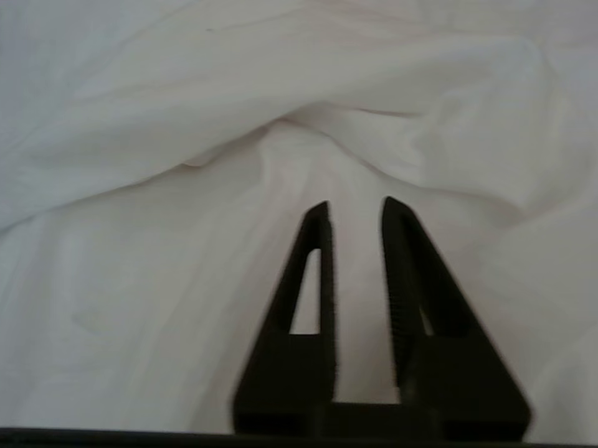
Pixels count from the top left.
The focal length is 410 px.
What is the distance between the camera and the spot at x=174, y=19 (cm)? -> About 22.5 cm.
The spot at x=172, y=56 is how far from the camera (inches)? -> It's 8.8 in away.
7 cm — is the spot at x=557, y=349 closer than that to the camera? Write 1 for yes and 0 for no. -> 0
